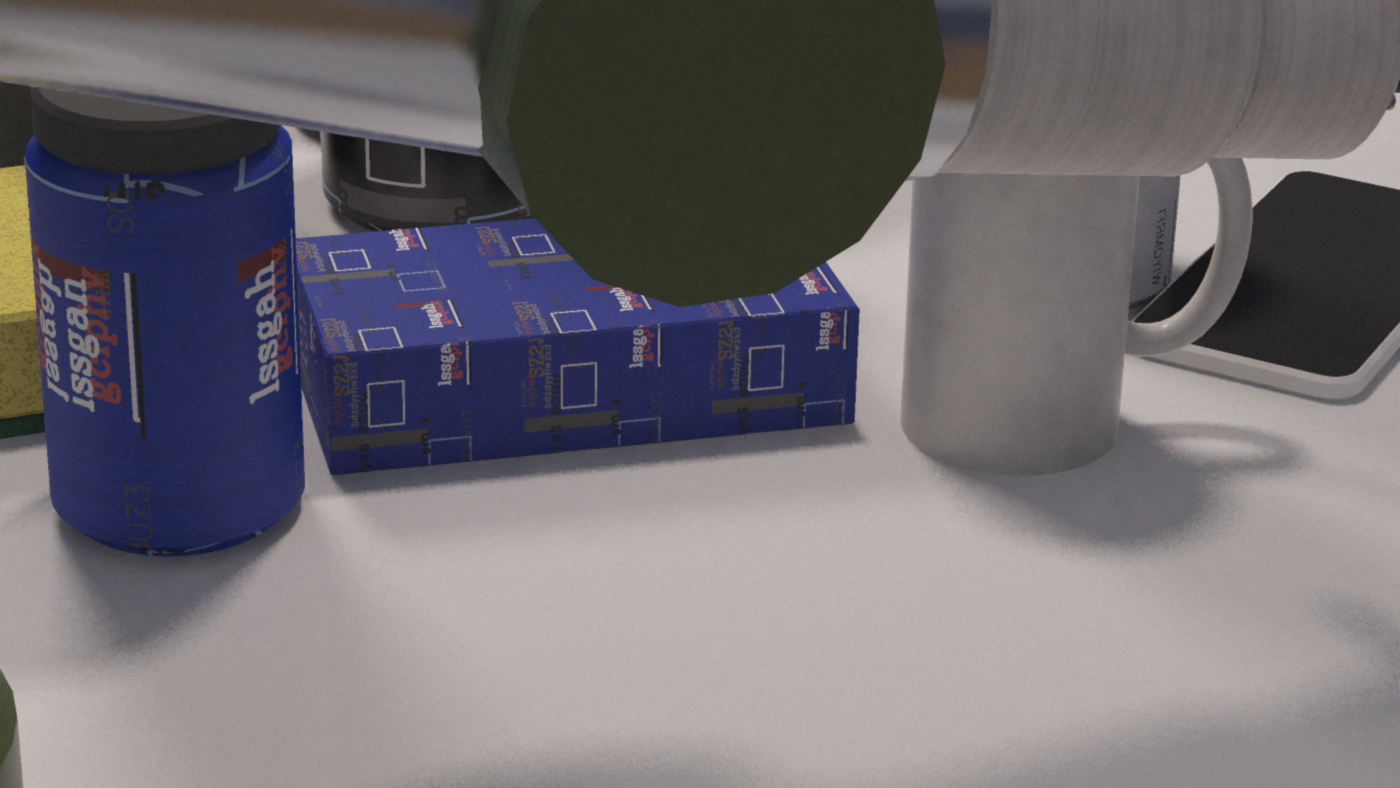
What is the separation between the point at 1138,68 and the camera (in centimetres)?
78.5

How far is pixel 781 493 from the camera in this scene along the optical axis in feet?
3.153

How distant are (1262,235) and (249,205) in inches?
15.29

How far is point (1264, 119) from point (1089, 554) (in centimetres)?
16.4

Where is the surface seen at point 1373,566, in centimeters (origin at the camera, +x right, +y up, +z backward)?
(18.9, -4.8, -92.9)

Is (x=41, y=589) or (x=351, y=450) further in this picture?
(x=351, y=450)

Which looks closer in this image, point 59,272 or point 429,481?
point 59,272

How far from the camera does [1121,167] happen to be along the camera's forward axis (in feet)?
2.665

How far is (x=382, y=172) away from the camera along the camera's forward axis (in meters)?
1.105

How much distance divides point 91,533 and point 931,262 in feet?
0.824

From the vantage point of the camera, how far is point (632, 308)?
980mm

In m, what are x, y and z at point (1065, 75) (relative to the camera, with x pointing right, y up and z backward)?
(0.086, 0.075, -0.778)

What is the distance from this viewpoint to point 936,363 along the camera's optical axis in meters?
0.970

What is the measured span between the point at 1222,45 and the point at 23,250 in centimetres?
39.6

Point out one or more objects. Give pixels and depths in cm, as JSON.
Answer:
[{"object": "phone", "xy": [1303, 291], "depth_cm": 107.5}, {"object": "box", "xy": [546, 352], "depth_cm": 96.5}]

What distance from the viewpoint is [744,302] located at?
0.985m

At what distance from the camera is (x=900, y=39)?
28.88 inches

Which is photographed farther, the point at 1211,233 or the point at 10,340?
the point at 1211,233
